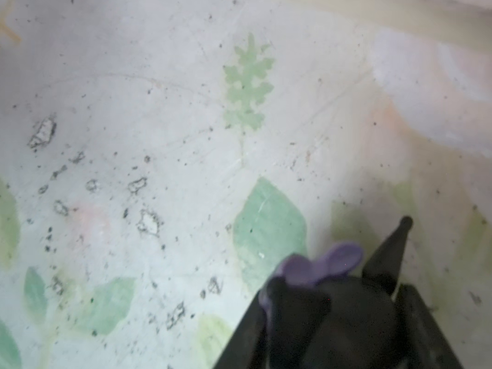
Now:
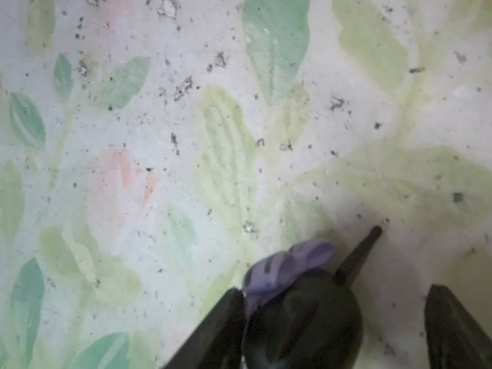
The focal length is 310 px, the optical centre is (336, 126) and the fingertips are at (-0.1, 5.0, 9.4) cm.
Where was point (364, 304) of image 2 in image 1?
out of view
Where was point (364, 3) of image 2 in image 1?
[365, 232]
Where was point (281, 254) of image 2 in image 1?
out of view
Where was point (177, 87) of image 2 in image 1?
[168, 314]
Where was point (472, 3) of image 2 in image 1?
[481, 240]
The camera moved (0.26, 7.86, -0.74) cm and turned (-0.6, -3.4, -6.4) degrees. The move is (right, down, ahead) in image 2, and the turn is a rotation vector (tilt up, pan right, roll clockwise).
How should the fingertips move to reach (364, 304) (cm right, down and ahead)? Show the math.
In image 1: out of view, so can't triangulate
Depth: about 11.1 cm
Right of the camera: about 1.0 cm
Down from the camera: about 5.9 cm
From the fingertips = (right, down, depth) - fingertips = (1.0, 5.9, 11.1) - (-0.1, 5.0, 9.4) = (1.1, 0.9, 1.7) cm
Between the fingers? maybe
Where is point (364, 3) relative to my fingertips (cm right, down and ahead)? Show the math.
In image 1: (365, 232)
Lens distortion: small
Corrected for the turn = (365, 232) rotated by (0.6, 3.4, 6.4) degrees = (372, 233)
Disparity in y = 233 - 3 = 230 px
Pixels from centre = 233 - 126 = 107 px
Depth = (focal length * move down - pixels from centre * move ahead) / disparity = (310 * 7.86 - 107 * (-0.74)) / 230 = (2436.6 - (-79.18)) / 230 = 2515.78 / 230 = 10.9 cm
Right of the camera: about 1.0 cm
Down from the camera: about -4.1 cm
From the fingertips = (right, down, depth) - fingertips = (1.0, -4.1, 10.9) - (-0.1, 5.0, 9.4) = (1.1, -9.1, 1.5) cm
Between the fingers? no
